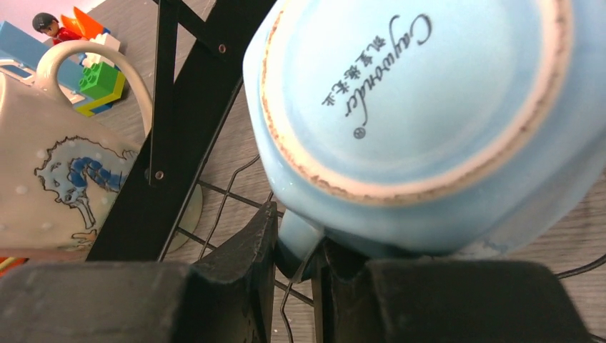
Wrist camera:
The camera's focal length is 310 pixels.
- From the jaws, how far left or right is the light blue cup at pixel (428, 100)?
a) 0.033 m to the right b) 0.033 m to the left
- a) 0.033 m to the right
